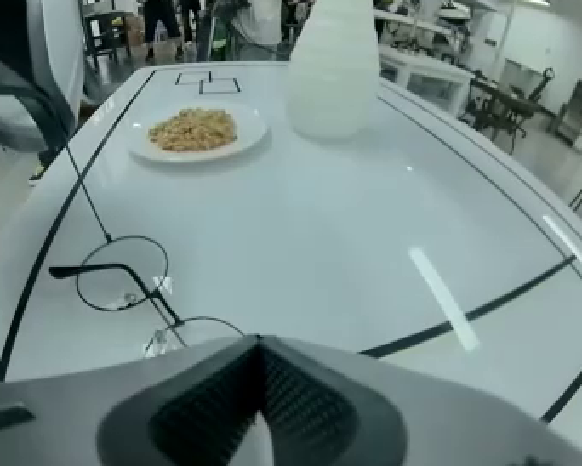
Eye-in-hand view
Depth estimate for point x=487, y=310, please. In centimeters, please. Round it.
Its depth is about 15 cm.
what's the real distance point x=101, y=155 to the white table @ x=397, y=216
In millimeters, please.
Looks like 291 mm.
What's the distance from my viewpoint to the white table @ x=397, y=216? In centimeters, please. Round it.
Roughly 20 cm from the viewpoint.
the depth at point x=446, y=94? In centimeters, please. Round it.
Looks like 295 cm.
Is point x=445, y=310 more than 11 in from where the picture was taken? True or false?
false
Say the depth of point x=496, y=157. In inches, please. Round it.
Point x=496, y=157 sits about 12 in away.
